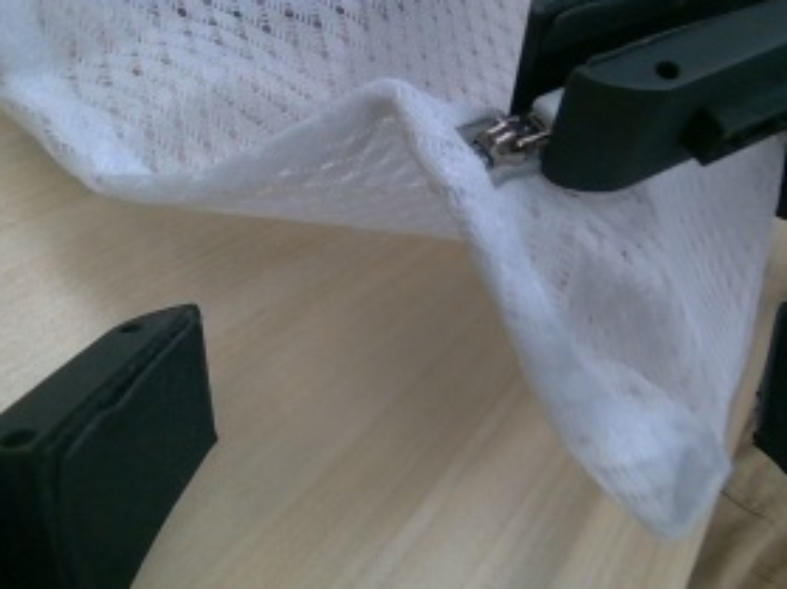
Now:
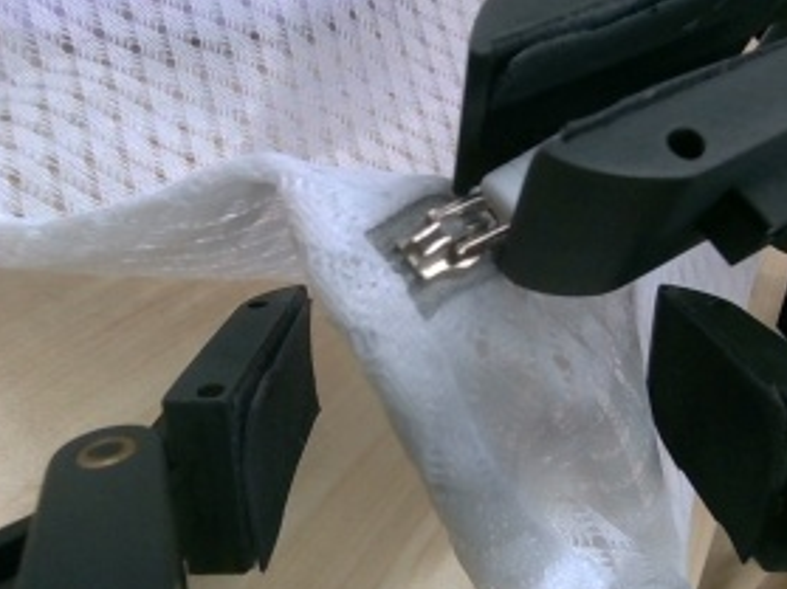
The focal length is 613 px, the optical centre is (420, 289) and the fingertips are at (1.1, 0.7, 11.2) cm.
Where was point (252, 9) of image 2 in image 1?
out of view
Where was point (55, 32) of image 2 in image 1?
out of view
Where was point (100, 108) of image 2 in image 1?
[210, 61]
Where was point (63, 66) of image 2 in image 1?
[178, 27]
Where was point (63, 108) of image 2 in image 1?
[181, 62]
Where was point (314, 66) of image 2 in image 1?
[386, 40]
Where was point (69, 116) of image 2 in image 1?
[186, 69]
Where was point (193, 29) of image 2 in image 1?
[287, 2]
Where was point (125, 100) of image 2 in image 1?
[231, 53]
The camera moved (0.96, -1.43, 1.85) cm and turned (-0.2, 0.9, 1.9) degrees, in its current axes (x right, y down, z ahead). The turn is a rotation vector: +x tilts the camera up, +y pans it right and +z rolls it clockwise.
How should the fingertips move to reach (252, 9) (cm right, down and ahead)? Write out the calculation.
Match in image 1: out of view, so can't triangulate
Depth by eye ≈ 14.1 cm
Right of the camera = (x - centre x) * depth / focal length = (252 - 420) * 14.1 / 613 = -3.9 cm
Down from the camera = (y - centre y) * depth / focal length = (9 - 289) * 14.1 / 613 = -6.4 cm
Offset = (right, down, depth) - fingertips = (-3.9, -6.4, 14.1) - (1.1, 0.7, 11.2) = (-5.0, -7.1, 2.9) cm
Would closing now pinch that exact spot? no
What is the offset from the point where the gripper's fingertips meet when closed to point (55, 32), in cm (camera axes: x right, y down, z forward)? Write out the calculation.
Match in image 1: out of view, so can't triangulate
Depth by eye ≈ 11.8 cm
Right of the camera = (x - centre x) * depth / focal length = (55 - 420) * 11.8 / 613 = -7.0 cm
Down from the camera = (y - centre y) * depth / focal length = (32 - 289) * 11.8 / 613 = -4.9 cm
Offset = (right, down, depth) - fingertips = (-7.0, -4.9, 11.8) - (1.1, 0.7, 11.2) = (-8.1, -5.6, 0.6) cm
Would closing now pinch that exact spot? no
